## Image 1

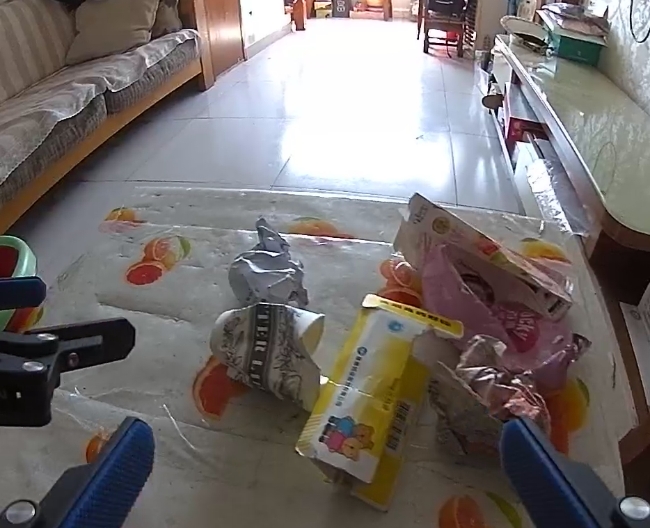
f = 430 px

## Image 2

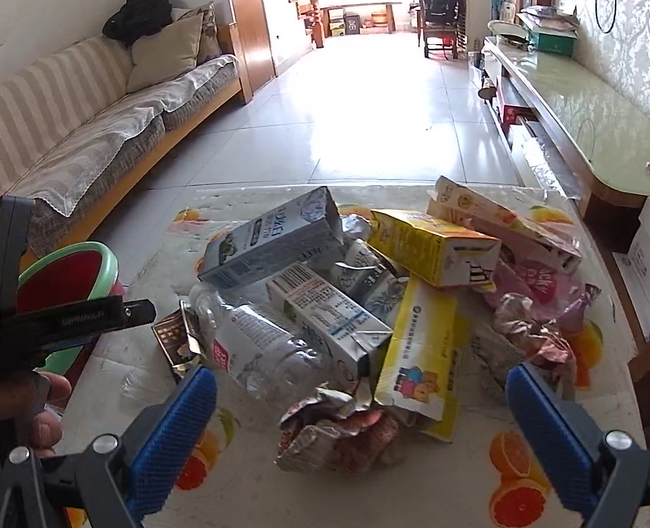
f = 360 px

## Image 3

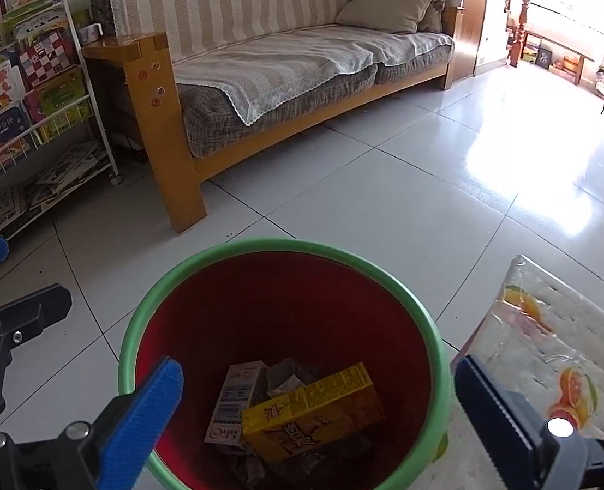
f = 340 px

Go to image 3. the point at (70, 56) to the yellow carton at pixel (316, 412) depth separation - 0.60 m
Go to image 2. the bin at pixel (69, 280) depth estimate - 0.46 m
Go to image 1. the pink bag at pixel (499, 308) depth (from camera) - 0.32 m
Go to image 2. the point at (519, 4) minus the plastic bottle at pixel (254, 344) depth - 1.32 m
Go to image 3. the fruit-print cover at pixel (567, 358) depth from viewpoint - 0.23 m
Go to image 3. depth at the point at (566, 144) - 1.49 m
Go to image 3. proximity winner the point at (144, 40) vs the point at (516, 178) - the point at (144, 40)
